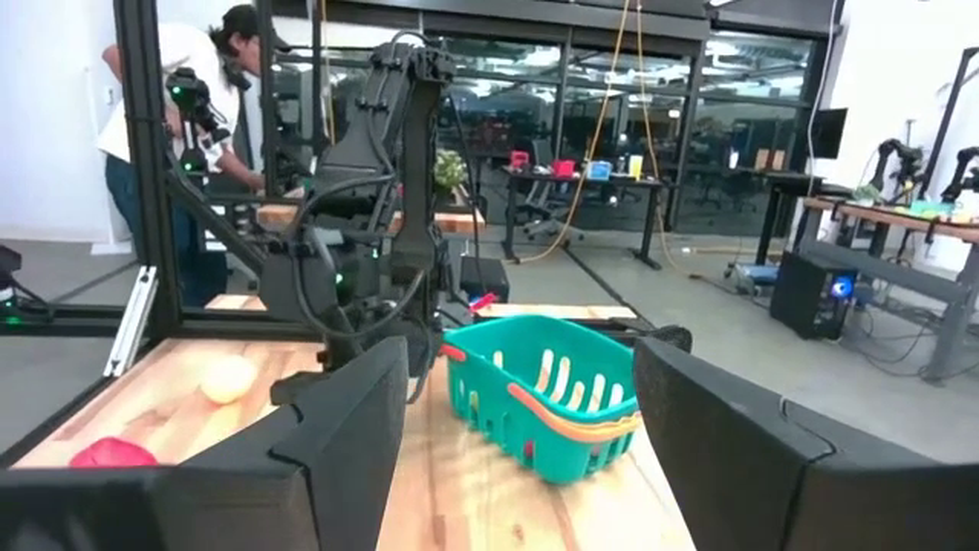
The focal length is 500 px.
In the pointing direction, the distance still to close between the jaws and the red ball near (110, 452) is 22 centimetres.
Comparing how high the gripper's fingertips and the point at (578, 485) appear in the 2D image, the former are higher.
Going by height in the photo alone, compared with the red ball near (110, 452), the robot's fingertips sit higher.
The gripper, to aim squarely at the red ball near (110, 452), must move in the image down.
